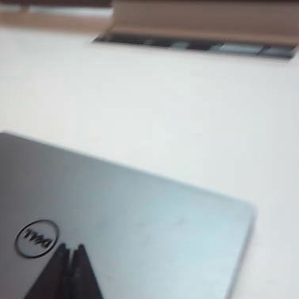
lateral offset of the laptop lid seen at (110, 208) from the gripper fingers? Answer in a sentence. I need to move sideways to line up with the laptop lid seen at (110, 208), and the move is 0.9 cm right.
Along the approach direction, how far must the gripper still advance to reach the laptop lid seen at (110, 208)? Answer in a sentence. Projected onto the approach axis, the distance from the fingertips to the laptop lid seen at (110, 208) comes to 18.2 cm.
